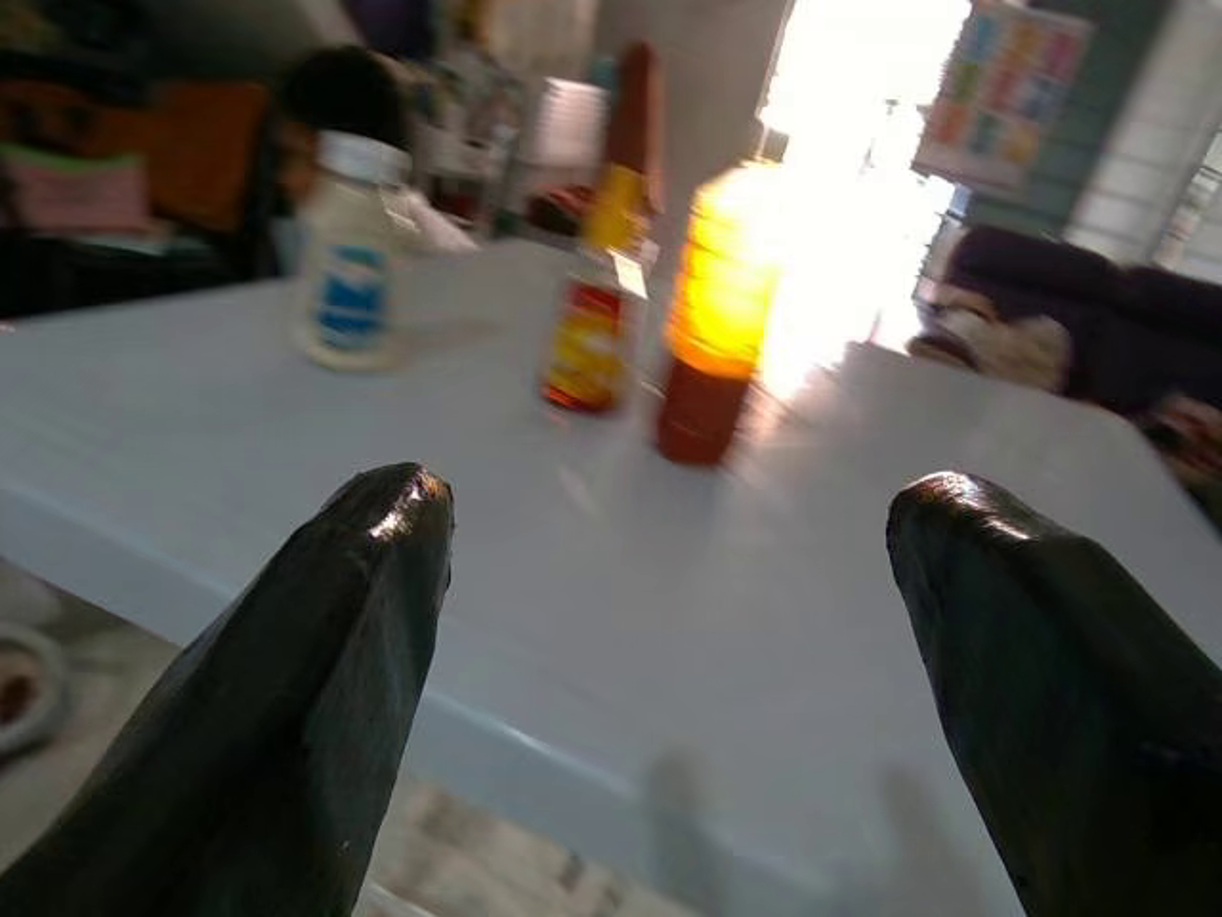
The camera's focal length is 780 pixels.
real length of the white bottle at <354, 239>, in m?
Approx. 0.135 metres
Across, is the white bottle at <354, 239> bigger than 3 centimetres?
Yes
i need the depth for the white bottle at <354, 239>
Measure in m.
Approx. 0.454 metres
